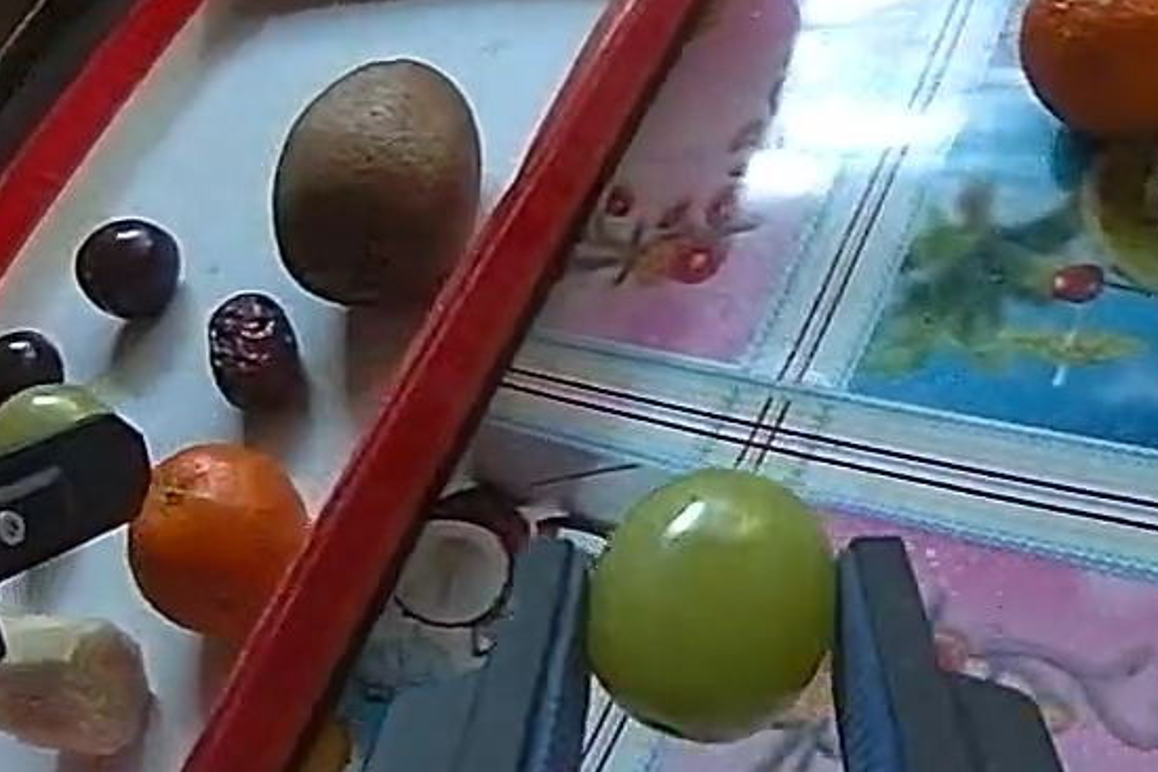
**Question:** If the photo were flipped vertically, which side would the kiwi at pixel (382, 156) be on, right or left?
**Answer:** Left.

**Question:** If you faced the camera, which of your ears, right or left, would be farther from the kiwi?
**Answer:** Left.

